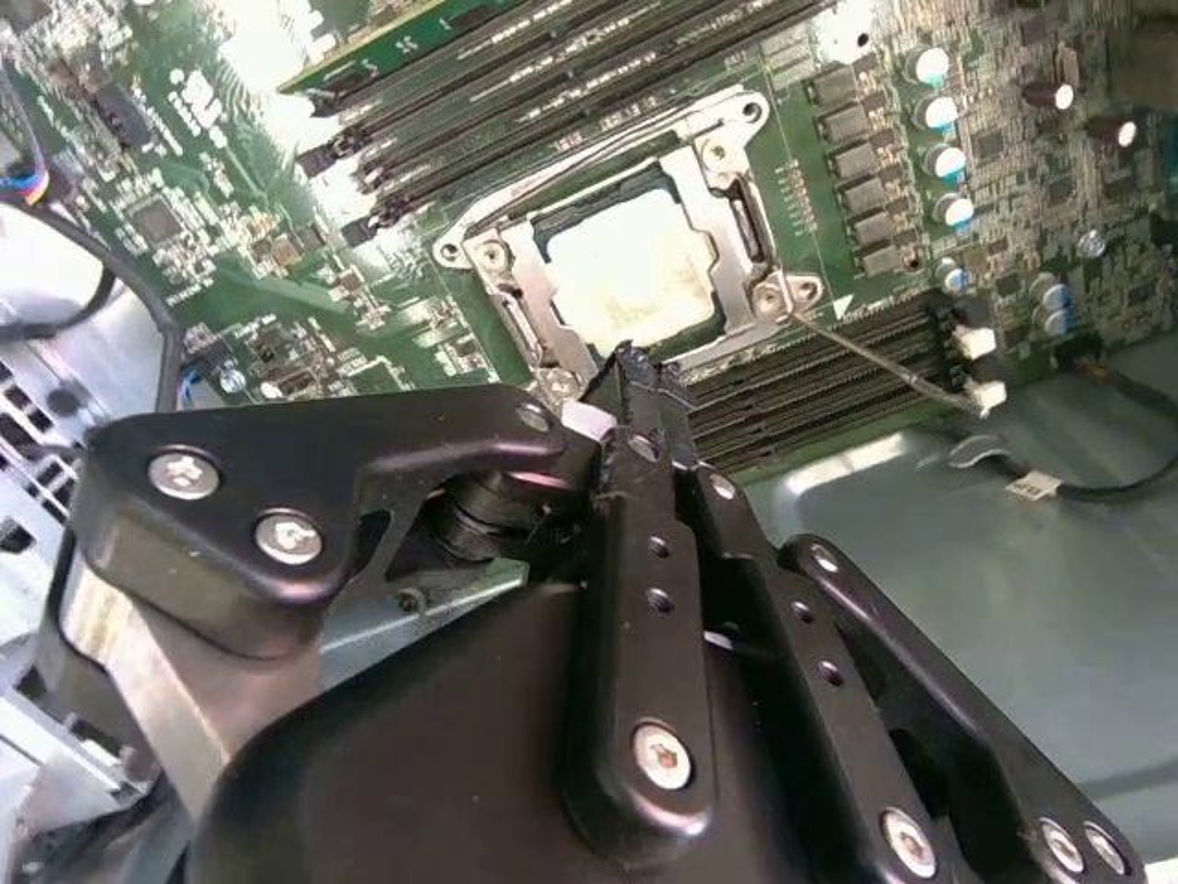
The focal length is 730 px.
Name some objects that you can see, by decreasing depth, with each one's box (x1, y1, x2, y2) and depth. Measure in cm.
1. black cable: [0, 267, 118, 344], 23.8 cm
2. cylindrical capacitor: [1034, 308, 1075, 337], 22.1 cm
3. cylindrical capacitor: [1029, 273, 1071, 313], 21.7 cm
4. black cable: [0, 190, 184, 413], 21.4 cm
5. cylindrical capacitor: [935, 258, 968, 295], 21.3 cm
6. black cable: [942, 359, 1178, 505], 20.7 cm
7. black memory slot: [357, 0, 828, 236], 20.5 cm
8. cylindrical capacitor: [933, 193, 976, 228], 20.3 cm
9. green circuit board: [4, 0, 1172, 401], 20.0 cm
10. cylindrical capacitor: [924, 145, 968, 180], 19.6 cm
11. black memory slot: [355, 0, 723, 190], 19.6 cm
12. black memory slot: [335, 0, 674, 157], 19.1 cm
13. cylindrical capacitor: [1022, 81, 1075, 112], 19.1 cm
14. cylindrical capacitor: [1086, 116, 1139, 149], 19.0 cm
15. cylindrical capacitor: [915, 96, 959, 131], 19.0 cm
16. black memory slot: [311, 0, 552, 116], 18.6 cm
17. cylindrical capacitor: [906, 48, 952, 88], 18.4 cm

